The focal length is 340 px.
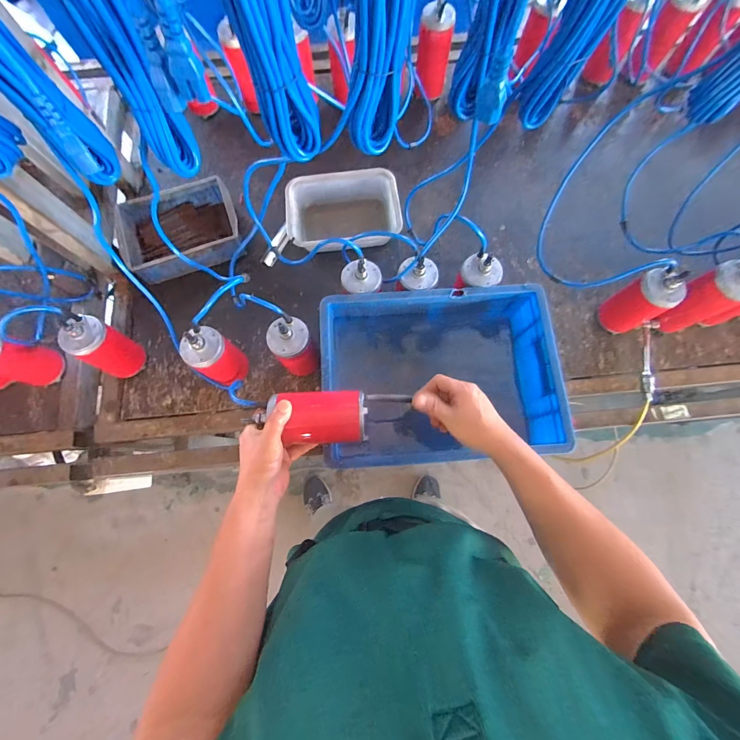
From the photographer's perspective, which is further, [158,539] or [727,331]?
[158,539]

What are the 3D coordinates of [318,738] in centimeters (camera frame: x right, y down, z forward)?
(-3.0, 21.3, 19.7)

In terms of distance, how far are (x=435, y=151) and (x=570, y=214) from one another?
36.0cm

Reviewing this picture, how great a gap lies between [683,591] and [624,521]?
31.5 centimetres

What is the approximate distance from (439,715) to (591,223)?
91.3 centimetres

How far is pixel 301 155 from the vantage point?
0.443m

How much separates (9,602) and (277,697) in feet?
5.938

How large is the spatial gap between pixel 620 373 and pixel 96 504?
70.80 inches

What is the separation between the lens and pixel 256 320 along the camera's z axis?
76.3cm

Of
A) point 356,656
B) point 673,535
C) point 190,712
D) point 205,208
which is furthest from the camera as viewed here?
point 673,535

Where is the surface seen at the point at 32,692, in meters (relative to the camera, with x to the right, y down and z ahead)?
(-1.161, 1.107, 1.173)

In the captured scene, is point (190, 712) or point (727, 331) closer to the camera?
point (190, 712)

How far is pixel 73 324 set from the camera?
58.7 cm

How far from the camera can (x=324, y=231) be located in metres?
0.813

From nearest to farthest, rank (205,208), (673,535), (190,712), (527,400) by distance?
(190,712) < (527,400) < (205,208) < (673,535)

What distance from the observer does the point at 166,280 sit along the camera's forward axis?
76.8cm

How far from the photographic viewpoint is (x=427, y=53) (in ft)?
2.566

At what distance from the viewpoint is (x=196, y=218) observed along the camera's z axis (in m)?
0.806

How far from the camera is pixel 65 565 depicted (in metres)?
1.304

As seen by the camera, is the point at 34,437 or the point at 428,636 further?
the point at 34,437

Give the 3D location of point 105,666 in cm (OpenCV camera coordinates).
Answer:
(-92.2, 103.5, 119.2)

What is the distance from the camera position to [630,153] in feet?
2.792

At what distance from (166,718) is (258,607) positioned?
11.1 centimetres
